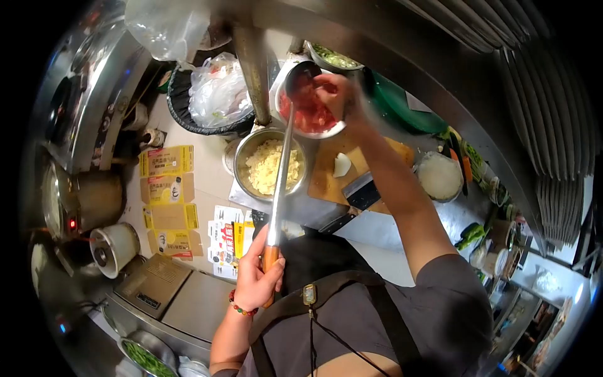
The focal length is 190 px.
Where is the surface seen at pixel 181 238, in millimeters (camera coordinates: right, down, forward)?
(-1080, 325, 1287)

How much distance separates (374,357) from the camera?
143 mm

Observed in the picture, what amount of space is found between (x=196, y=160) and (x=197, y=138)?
16.1 centimetres

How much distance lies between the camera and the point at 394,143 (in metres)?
0.575

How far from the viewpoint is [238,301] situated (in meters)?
0.270

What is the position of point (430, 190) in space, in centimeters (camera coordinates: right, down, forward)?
(37.2, -2.7, 53.8)

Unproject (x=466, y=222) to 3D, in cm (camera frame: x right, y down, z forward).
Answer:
(73.9, 11.4, 71.8)

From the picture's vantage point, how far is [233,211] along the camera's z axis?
1.345m

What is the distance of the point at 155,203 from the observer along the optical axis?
1.160 meters

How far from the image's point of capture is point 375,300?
0.214 m

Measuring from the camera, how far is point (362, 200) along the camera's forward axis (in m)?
0.569

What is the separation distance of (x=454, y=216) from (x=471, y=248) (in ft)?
0.983

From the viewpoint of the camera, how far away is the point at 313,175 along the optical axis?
0.545 meters

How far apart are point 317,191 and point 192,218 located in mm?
1205

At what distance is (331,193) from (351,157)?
0.120m

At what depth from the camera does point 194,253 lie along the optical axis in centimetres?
132.5

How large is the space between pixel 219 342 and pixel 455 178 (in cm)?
76.6
